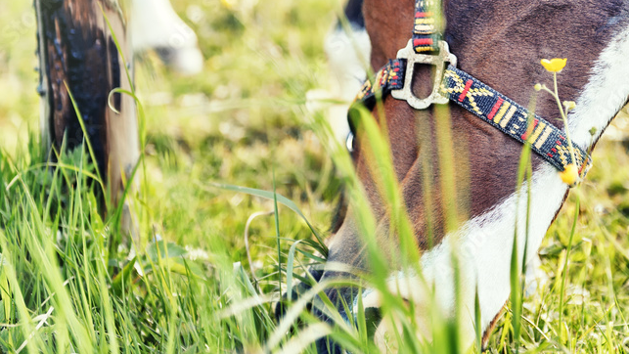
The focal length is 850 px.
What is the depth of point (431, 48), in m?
0.710
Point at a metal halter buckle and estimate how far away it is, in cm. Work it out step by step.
Pixel: (436, 74)
Endpoints: (413, 108), (440, 41)
Size in the image = √((440 − 413)² + (108 − 41)²) = 72 px
True size ≈ 6.0 cm
Distance from the camera = focal length × true size ÷ size in the image = 850 × 6.0 ÷ 72 = 70.8 cm
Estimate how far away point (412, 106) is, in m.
0.713
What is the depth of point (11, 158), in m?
0.886
